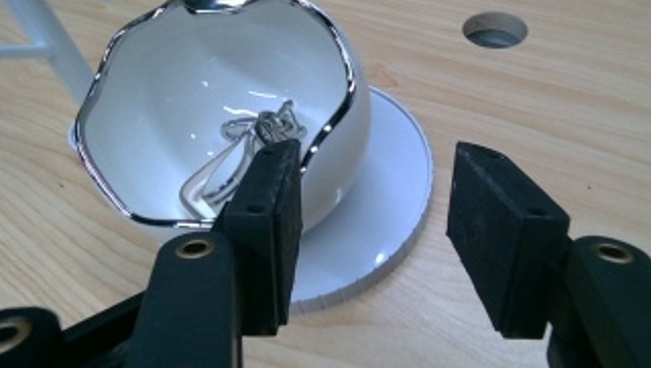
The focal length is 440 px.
What's the distance from my viewpoint to the spot at x=188, y=204? Tell me briefly. -> I'd estimate 9.3 inches.
Along the viewing direction, how far away is the spot at x=475, y=94? Tell me briefly. -> About 11.8 inches from the camera.
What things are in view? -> A bowl with metal items inside, a round plate, a table with a hole, and black gripper jaws.
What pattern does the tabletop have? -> Light wood grain.
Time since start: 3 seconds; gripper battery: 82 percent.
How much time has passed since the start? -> 3 seconds have passed since the start.
Which object lies further away from the lens, the spot at x=88, y=362 or the round base plate near x=389, y=194? Tell me briefly. -> That would be the round base plate near x=389, y=194.
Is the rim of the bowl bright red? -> No, the rim is silver.
Between the round base plate near x=389, y=194 and the spot at x=188, y=204, what's the distance? Tell me briefly. -> The distance is about 4.3 inches.
